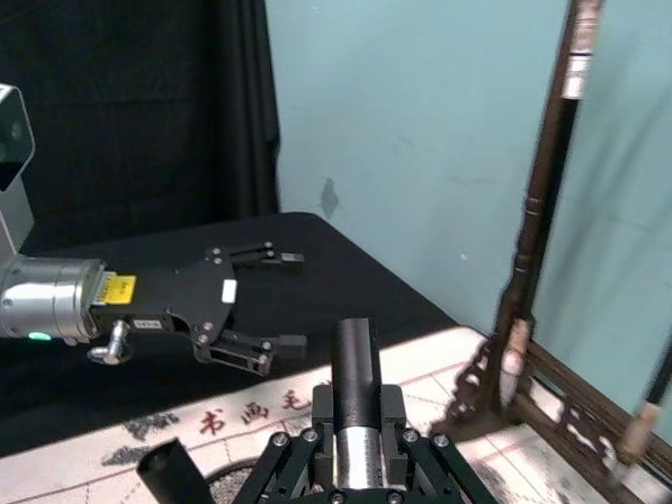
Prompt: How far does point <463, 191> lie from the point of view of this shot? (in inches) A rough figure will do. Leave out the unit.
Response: 20

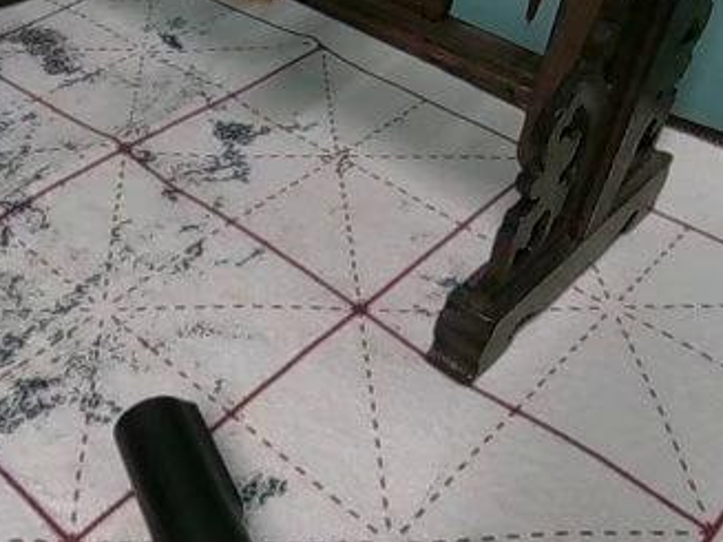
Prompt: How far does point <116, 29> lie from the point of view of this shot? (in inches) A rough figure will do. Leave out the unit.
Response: 14

